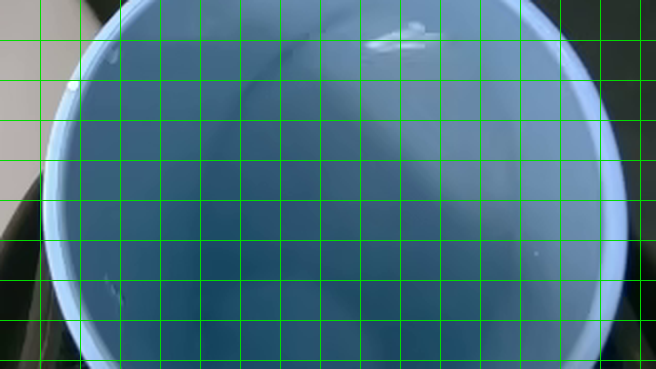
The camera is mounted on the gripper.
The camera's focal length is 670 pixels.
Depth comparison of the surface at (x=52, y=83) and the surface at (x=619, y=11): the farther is the surface at (x=52, y=83).
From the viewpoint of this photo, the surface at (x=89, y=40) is 330 mm away.
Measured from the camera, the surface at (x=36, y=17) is 311 mm away.
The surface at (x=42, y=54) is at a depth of 306 mm.
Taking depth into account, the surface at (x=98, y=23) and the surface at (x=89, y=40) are 13 mm apart.
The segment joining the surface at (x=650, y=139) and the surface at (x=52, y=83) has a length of 254 mm.
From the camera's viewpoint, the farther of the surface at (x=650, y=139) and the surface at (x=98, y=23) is the surface at (x=98, y=23).
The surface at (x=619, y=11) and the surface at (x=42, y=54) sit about 244 mm from each other.
